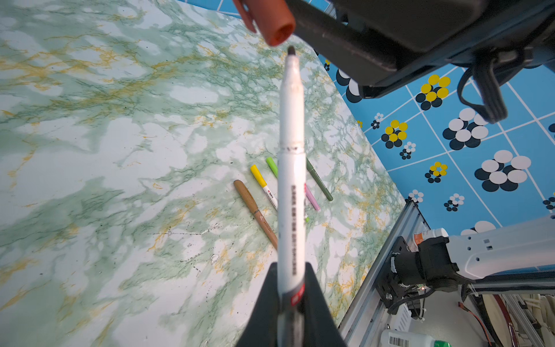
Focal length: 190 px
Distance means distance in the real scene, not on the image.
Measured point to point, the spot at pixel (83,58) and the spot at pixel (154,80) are 8.3 cm apart.
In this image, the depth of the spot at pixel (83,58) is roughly 27.4 cm.
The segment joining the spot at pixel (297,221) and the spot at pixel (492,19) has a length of 8.7 cm.
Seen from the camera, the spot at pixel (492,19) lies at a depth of 6.0 cm.
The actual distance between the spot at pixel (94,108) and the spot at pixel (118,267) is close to 19.3 cm.
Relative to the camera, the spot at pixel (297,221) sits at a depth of 7.1 cm.
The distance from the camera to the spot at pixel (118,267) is 20.9 cm.
